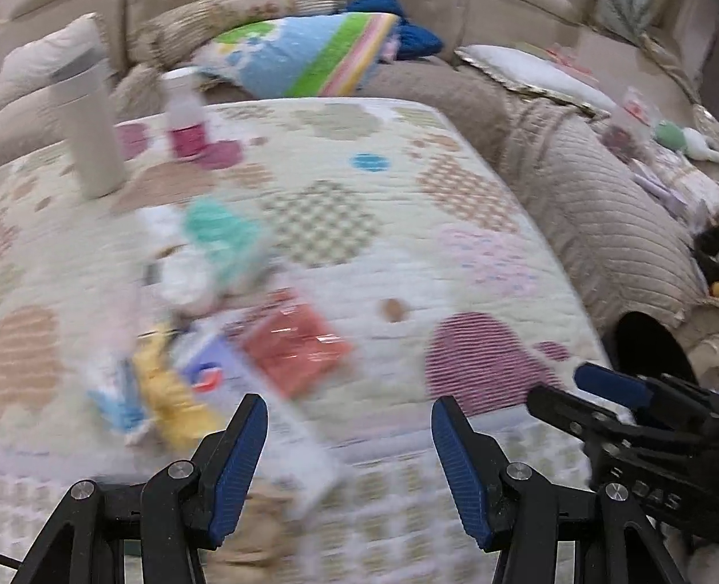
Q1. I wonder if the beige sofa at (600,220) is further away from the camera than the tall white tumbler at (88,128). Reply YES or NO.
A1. YES.

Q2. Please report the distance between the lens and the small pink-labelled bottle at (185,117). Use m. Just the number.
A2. 0.318

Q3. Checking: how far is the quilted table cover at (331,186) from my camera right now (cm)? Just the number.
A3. 35.1

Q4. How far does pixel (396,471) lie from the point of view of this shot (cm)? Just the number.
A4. 19.4

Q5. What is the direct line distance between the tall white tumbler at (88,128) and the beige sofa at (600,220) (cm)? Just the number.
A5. 104.7

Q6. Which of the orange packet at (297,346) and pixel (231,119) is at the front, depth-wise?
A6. orange packet at (297,346)

